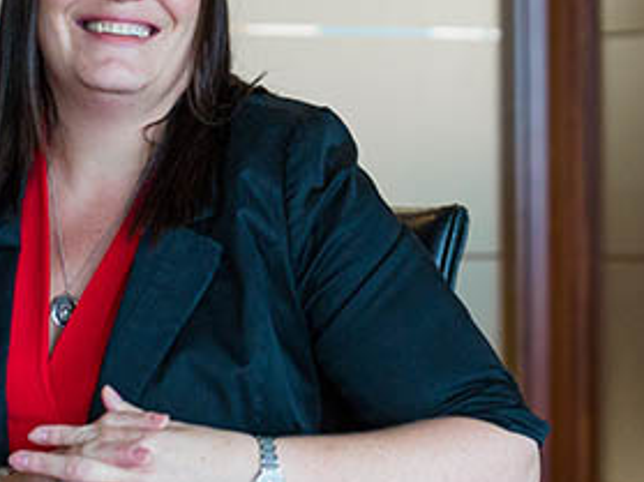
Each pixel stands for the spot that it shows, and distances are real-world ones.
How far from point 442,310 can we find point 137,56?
0.42 m

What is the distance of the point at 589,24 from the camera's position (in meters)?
4.39

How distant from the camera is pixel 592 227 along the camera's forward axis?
444 cm

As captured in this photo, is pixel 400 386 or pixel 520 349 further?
pixel 520 349

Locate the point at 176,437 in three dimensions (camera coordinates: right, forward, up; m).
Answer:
(-0.12, 1.57, -0.17)

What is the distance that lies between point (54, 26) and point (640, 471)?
2.84 metres

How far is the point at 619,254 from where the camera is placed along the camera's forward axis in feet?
14.6

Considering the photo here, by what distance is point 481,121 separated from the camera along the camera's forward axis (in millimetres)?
4394

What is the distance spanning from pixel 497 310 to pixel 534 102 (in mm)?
517

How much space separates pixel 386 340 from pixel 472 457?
20 centimetres

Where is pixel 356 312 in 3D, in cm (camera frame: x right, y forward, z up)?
(4, 185, -7)

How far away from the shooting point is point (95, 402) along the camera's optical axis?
1823mm

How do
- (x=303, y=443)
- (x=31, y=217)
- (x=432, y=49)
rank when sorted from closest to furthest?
(x=303, y=443)
(x=31, y=217)
(x=432, y=49)

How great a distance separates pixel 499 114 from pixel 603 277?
1.59ft

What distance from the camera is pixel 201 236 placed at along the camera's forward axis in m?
1.86

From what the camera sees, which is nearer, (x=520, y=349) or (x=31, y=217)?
(x=31, y=217)

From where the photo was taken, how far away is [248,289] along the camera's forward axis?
1.84 m

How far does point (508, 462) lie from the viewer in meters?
1.70

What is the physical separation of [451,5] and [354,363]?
2626 mm

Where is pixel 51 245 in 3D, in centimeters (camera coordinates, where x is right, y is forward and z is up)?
(-28, 195, 0)

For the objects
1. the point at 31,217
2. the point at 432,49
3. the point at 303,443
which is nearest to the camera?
the point at 303,443

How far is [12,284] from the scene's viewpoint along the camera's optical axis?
1887 mm

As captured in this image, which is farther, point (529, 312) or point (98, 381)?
point (529, 312)
